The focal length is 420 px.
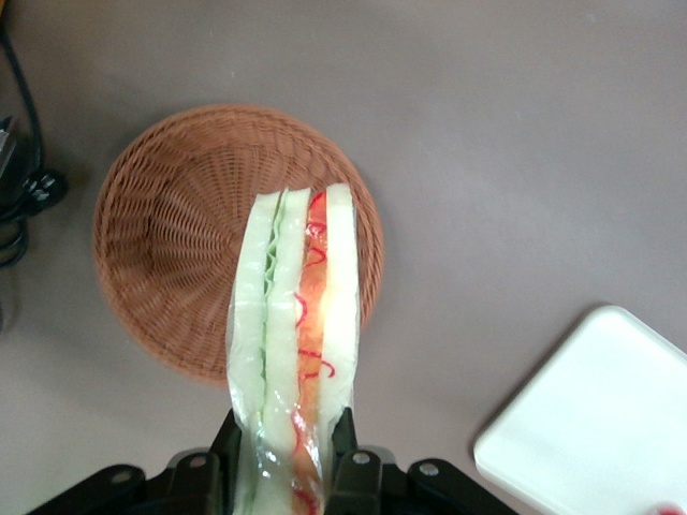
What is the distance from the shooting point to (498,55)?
41.7 centimetres

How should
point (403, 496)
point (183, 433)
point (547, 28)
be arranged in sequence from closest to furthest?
point (403, 496)
point (547, 28)
point (183, 433)

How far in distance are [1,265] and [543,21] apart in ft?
2.057

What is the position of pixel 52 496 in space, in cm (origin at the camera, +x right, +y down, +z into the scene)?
(-39.1, 31.0, 55.2)

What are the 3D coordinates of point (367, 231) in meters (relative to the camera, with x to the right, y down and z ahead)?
(0.021, -0.031, 0.408)

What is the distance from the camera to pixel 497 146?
439 millimetres

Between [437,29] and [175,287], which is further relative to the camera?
[175,287]

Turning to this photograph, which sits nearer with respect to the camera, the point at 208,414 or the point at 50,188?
the point at 50,188

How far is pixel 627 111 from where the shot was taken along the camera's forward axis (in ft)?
1.409

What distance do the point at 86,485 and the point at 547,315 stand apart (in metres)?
0.489

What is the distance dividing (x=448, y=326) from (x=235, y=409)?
0.375 metres

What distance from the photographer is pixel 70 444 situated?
53.3cm

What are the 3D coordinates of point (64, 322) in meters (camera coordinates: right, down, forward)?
(-0.334, 0.071, 0.492)

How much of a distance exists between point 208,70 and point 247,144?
85mm

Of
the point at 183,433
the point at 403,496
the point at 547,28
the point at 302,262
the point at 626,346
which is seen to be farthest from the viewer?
the point at 183,433

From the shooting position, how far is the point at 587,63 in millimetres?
419

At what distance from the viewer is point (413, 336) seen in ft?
1.618

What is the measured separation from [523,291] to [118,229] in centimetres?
44.5

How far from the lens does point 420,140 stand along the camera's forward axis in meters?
0.438

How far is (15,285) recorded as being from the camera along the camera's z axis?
480 mm

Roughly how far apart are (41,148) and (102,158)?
61 mm

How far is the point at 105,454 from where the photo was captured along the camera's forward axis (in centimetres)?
53.6

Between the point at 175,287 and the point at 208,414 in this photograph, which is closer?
the point at 175,287
